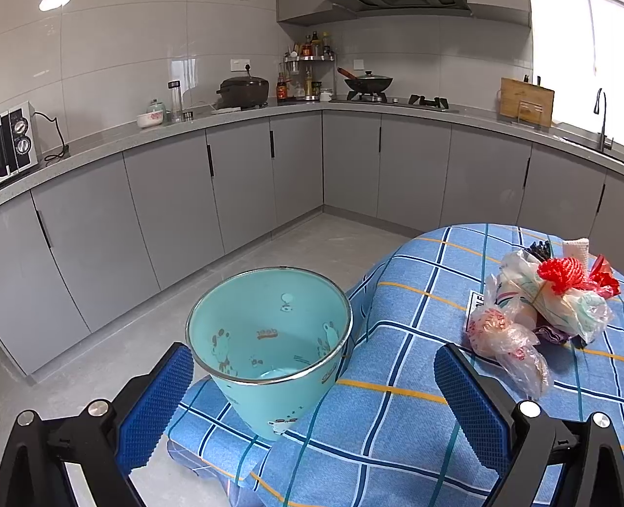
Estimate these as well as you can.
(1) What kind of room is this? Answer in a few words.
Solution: A kitchen.
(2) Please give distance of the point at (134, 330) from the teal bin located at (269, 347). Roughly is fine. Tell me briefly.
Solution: Close to 96 centimeters.
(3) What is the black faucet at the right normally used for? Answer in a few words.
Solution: Supplying water for washing.
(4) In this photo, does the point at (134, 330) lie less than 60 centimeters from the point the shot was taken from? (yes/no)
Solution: no
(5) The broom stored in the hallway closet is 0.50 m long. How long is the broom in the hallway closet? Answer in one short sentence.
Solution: The broom in the hallway closet is 0.50 m long.
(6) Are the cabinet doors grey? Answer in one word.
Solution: Yes
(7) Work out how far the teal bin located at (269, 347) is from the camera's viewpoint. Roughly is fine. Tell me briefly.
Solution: Somewhere near 54 centimeters.
